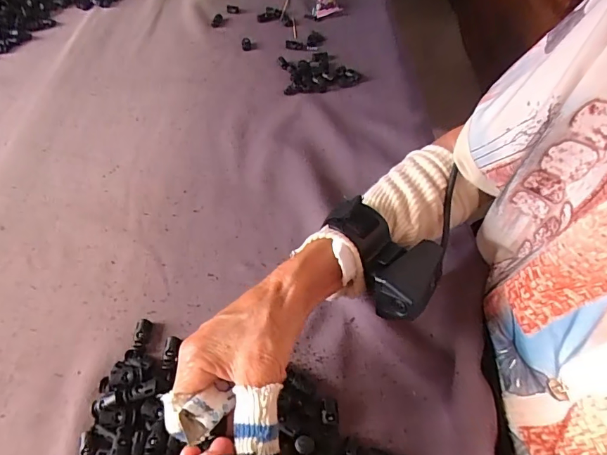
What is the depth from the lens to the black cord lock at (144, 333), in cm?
36.3
